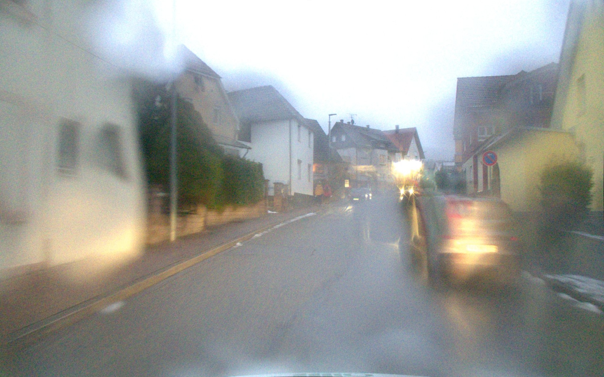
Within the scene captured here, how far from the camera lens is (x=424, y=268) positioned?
373 inches

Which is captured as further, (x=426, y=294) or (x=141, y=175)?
(x=141, y=175)

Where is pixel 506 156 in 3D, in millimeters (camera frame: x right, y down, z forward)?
(9411, -1291, 23925)

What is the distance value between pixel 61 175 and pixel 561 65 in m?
19.2

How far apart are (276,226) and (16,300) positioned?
1347 cm

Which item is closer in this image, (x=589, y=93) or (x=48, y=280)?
(x=48, y=280)

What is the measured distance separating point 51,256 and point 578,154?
1906 cm

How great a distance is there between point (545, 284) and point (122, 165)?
8.56 meters

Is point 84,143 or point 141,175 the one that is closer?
point 84,143

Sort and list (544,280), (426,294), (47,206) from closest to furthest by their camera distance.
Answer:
(426,294)
(47,206)
(544,280)

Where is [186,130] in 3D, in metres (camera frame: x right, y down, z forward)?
(-3.60, -1.58, 15.20)

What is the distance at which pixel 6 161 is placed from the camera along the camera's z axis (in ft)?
24.6

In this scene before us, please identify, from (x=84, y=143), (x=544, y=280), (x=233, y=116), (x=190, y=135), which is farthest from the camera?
(x=233, y=116)

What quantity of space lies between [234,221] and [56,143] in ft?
37.7

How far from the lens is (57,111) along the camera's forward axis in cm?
863

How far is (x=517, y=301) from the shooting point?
8.32m

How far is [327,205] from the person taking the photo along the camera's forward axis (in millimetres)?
39570

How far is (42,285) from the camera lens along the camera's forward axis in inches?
303

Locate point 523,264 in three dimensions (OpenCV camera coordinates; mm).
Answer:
(3878, 1361, 9090)

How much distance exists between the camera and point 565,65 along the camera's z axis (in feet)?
66.8

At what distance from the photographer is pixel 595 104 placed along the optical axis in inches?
698

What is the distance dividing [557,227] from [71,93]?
13.0m

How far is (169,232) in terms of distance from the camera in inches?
518
